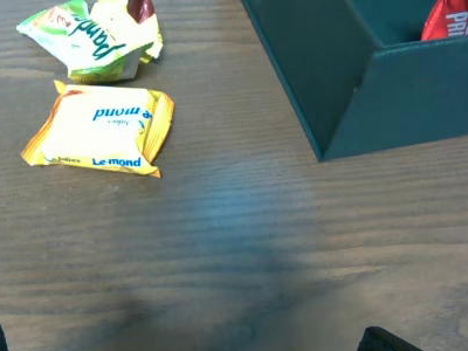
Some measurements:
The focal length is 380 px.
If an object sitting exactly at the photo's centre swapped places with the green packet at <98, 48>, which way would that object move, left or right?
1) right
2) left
2
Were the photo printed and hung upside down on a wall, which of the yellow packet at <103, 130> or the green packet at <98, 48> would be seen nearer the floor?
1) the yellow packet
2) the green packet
2
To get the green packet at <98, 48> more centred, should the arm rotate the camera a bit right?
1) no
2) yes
1
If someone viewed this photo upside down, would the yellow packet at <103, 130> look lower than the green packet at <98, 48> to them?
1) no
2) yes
1
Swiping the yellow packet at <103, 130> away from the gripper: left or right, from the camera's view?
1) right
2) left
2
